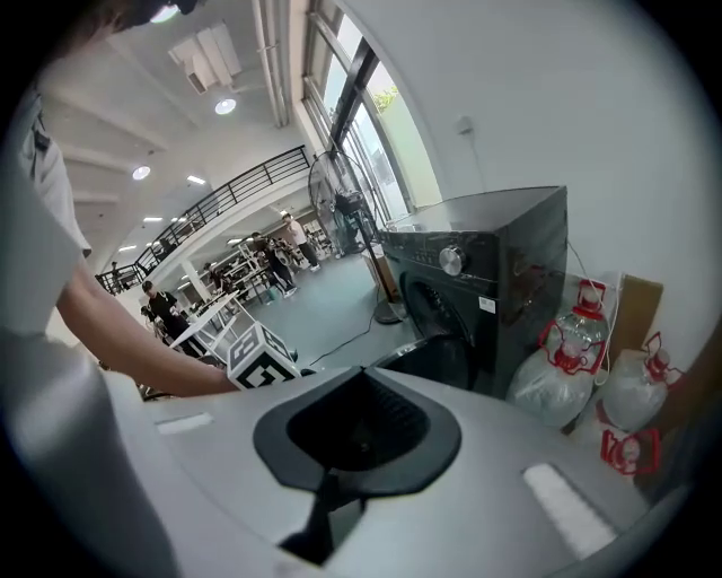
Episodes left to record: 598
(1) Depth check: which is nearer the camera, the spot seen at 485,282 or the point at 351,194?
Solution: the spot seen at 485,282
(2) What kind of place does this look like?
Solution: A large indoor workspace
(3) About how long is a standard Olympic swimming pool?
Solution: 50 metres
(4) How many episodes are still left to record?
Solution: There are 598 episodes left to record.
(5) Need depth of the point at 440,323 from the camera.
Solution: about 28.8 in
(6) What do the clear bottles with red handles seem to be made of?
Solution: Clear plastic
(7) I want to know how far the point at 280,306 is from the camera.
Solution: about 114.2 in
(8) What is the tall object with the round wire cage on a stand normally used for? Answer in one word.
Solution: Cooling
